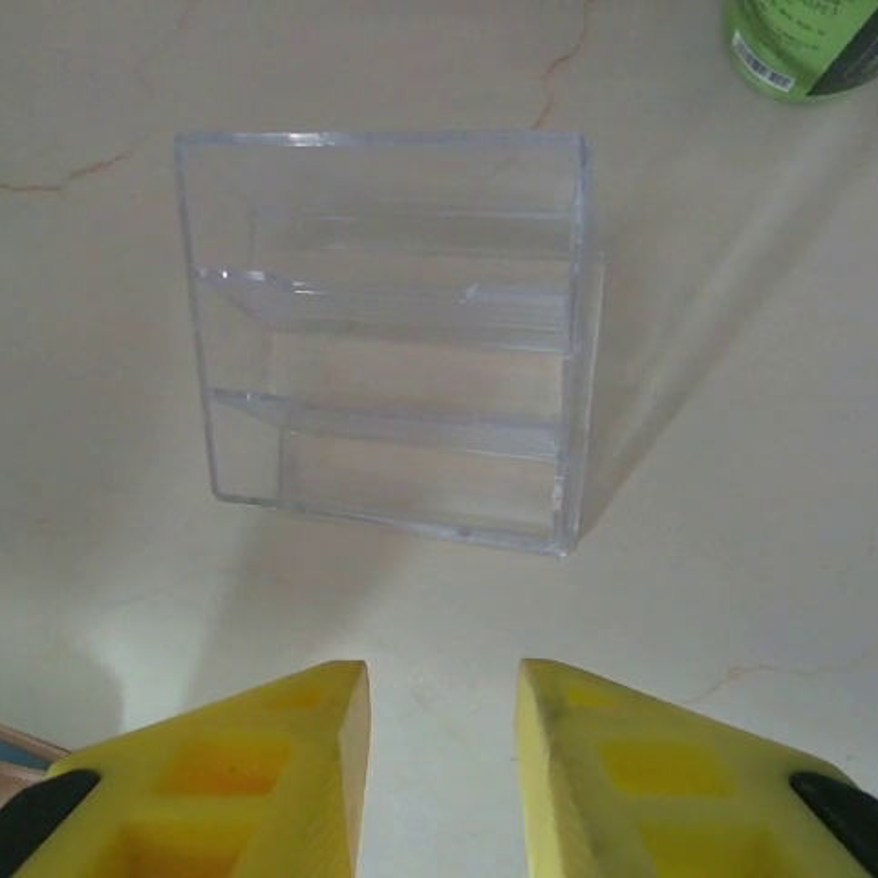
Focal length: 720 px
- Looking down the gripper's axis, how far ahead of the tips is the green bottle located at 822,33? Use cm.
- 9.8 centimetres
- Determine the lateral and vertical displacement of the end effector required to align it with the green bottle located at 822,33 in the tool frame. Use cm.
- right 7.7 centimetres / up 8.1 centimetres
